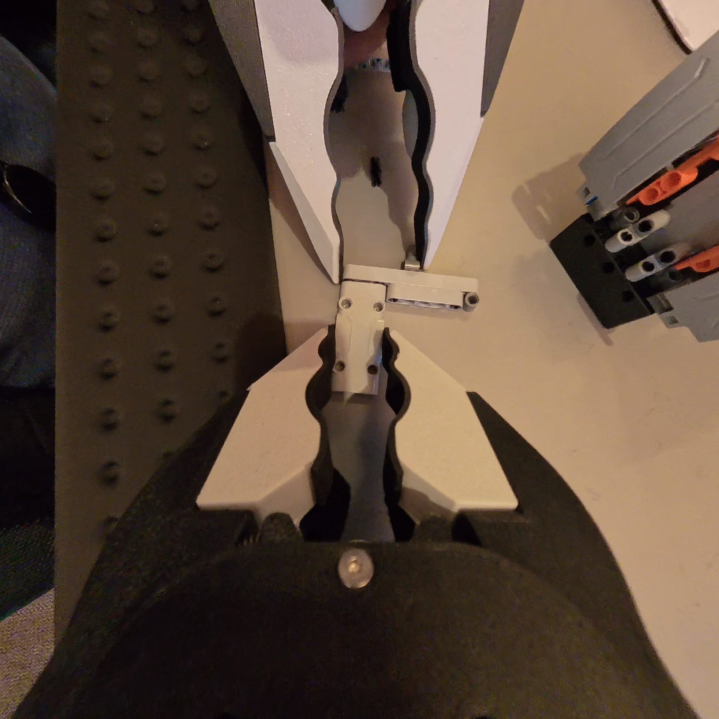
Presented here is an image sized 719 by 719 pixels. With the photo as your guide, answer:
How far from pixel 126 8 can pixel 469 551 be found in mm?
286

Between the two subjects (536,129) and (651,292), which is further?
(536,129)

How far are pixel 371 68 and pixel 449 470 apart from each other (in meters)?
0.235

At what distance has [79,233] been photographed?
0.459 feet

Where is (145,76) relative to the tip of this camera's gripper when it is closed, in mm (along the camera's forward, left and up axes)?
(3, 111, 131)

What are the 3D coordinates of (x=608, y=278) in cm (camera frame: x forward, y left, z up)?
(14.6, -12.1, 3.9)

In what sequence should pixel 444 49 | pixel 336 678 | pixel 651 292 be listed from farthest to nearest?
pixel 651 292
pixel 444 49
pixel 336 678

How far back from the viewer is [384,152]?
0.177 m

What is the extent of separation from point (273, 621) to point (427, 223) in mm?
143

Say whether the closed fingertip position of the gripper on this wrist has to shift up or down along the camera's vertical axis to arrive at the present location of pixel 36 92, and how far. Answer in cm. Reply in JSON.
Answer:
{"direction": "up", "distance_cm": 13.9}

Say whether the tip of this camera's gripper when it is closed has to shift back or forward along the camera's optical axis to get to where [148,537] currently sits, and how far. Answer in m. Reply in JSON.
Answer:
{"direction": "back", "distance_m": 0.096}

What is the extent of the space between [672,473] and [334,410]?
0.169 m

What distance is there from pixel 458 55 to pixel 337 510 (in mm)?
184

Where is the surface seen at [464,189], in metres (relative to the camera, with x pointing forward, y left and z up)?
(0.174, -0.060, 0.098)

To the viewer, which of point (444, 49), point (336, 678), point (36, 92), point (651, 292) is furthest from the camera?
point (36, 92)

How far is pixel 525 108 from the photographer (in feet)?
0.606

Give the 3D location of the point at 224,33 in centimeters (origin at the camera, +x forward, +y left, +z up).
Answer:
(9.3, 4.2, 10.1)

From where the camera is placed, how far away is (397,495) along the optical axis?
2.97 inches

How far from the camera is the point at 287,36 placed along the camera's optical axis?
0.095 m

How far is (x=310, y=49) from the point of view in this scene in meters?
0.098

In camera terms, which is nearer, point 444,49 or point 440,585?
point 440,585

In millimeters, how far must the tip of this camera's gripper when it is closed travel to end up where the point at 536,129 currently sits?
166

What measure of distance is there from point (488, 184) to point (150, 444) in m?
0.218

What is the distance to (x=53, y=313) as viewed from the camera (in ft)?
0.583

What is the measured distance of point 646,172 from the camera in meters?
0.112

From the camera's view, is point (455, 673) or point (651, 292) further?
point (651, 292)

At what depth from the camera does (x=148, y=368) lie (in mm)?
131
